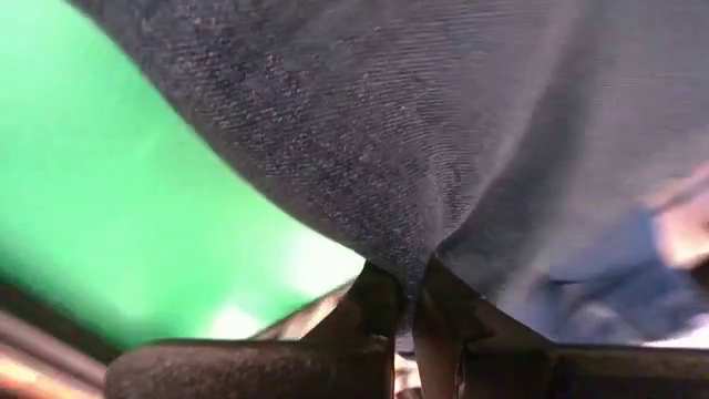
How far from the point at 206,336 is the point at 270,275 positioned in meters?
0.056

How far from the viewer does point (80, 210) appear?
152 mm

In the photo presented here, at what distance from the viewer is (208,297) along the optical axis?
0.197 m

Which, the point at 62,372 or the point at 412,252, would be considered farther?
the point at 62,372

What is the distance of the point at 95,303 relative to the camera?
0.581ft

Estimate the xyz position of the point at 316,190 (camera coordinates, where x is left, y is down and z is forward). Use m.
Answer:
(0.012, -0.004, 0.101)

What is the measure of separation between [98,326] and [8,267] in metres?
0.050

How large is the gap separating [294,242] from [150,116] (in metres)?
0.092

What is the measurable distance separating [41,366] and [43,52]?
14.7 cm

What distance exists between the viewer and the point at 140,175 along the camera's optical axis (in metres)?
0.152

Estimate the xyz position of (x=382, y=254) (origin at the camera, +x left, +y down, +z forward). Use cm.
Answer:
(-0.7, 1.3, 9.5)

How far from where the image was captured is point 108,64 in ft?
0.422

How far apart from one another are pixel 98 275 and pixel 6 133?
0.237 ft

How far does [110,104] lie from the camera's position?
135 millimetres

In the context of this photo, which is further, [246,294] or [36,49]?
[246,294]

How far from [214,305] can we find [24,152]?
112mm

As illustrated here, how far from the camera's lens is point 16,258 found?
0.503 feet

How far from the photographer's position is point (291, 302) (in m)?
0.219

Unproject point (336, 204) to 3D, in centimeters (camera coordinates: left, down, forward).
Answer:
(0.6, 0.0, 10.0)

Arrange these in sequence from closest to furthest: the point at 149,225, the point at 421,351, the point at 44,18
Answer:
the point at 421,351 < the point at 44,18 < the point at 149,225

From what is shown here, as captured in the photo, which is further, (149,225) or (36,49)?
(149,225)

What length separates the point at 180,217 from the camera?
168 millimetres

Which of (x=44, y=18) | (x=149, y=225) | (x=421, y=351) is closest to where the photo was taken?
(x=421, y=351)
